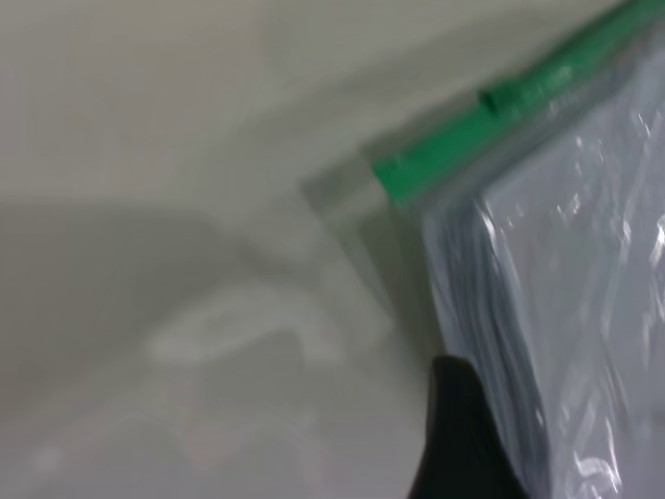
Q1. Find the distance between the spot at x=131, y=263 and the camera.
A1. 6.7 inches

Q2. Between the spot at x=238, y=318 and the spot at x=308, y=300, what's the distance?
A2. 0.9 inches

Q3. Give me the depth of the spot at x=308, y=300.
A3. 7.5 inches

Q4. Compute the depth of the spot at x=77, y=386 in camera coordinates.
A4. 6.3 inches

Q5. Estimate the camera's range to the spot at x=238, y=318.
A5. 7.1 inches

Q6. Calculate the distance from the spot at x=227, y=191 to the spot at x=77, y=386.
A6. 2.6 inches

Q7. Camera-to-spot at x=60, y=449 range?
A7. 6.2 inches

